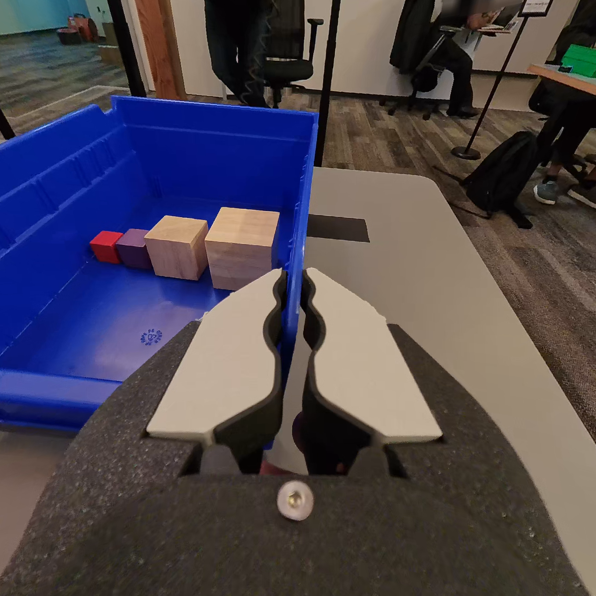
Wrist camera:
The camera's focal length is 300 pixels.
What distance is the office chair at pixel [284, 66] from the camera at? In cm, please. 206.6 cm
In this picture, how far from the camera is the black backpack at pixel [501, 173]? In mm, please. 1809 mm
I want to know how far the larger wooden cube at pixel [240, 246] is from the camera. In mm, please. 221 mm
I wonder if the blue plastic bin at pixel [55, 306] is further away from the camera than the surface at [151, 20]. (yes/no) no
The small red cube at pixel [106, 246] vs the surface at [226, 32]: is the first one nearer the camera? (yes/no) yes
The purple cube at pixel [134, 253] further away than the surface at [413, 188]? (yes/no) no
